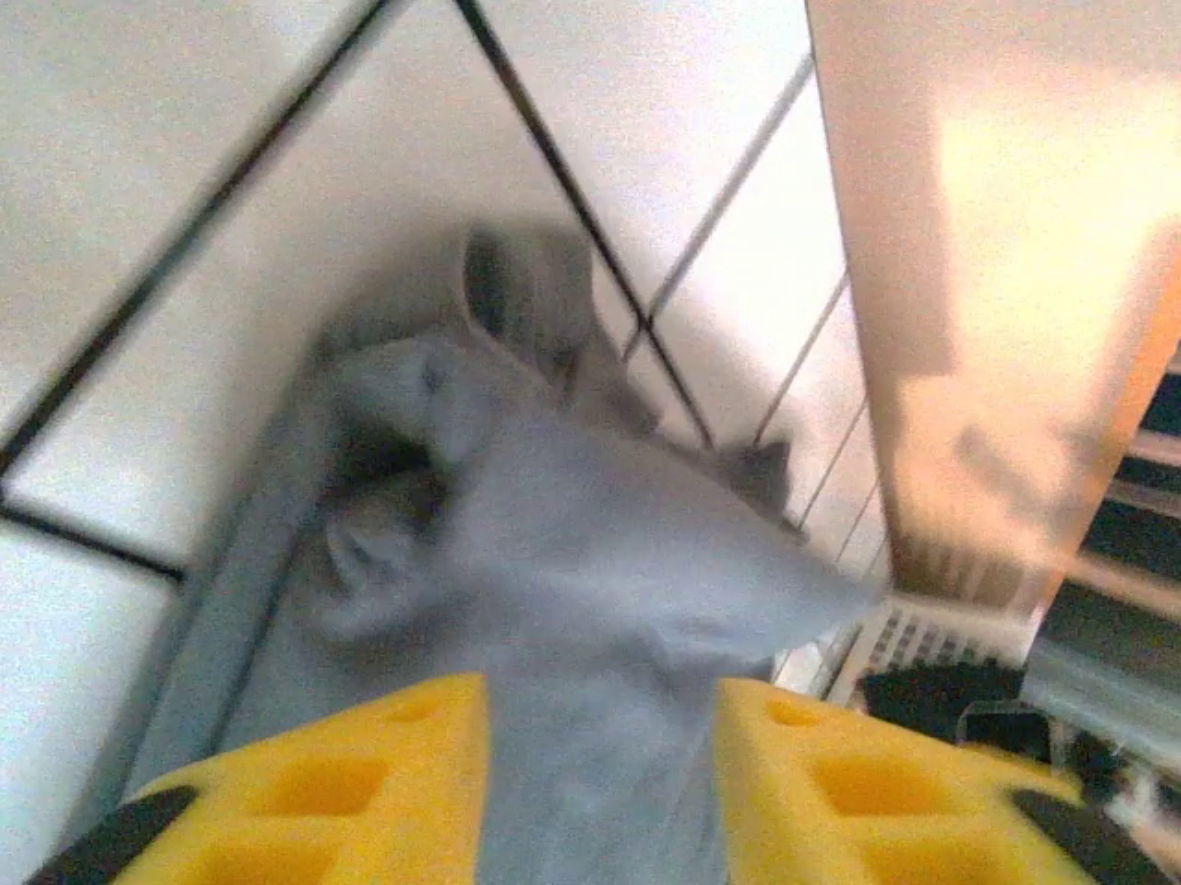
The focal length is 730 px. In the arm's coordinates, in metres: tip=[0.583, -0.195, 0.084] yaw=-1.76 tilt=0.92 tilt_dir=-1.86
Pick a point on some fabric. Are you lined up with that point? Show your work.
Fabric: at (462, 502)
Spot straight below the gripper: (342, 552)
Offset right in the image ~ 0.020 m
Offset up in the image ~ 0.003 m
Image right, in the arm's axes = (cos(yaw), sin(yaw)) = (cos(-1.76), sin(-1.76)) = (-0.188, -0.982)
Image up, in the arm's axes = (-sin(yaw), cos(yaw)) = (0.982, -0.188)
Move = offset right * image right + offset up * image up = 0.020 * (-0.188, -0.982) + 0.003 * (0.982, -0.188) = (-0.001, -0.020) m
Target = tip + move = (0.583, -0.195) + (-0.001, -0.020) = (0.582, -0.215) m
Length of the move = sqrt((-0.001)**2 + (-0.020)**2) = 0.02002 m
Lined up (within 0.02 m)? 0.02002 >= 0.02, so no
